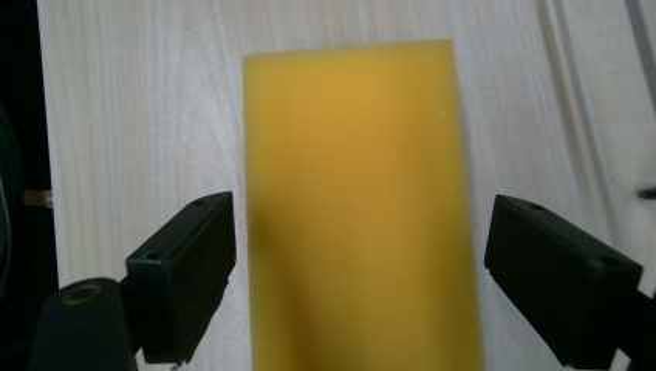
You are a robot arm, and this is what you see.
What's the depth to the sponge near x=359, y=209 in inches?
3.6
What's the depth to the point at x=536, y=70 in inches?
5.5
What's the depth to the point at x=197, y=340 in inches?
2.9
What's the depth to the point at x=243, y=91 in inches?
5.7
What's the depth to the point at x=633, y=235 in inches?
5.1
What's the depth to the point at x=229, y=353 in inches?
5.3
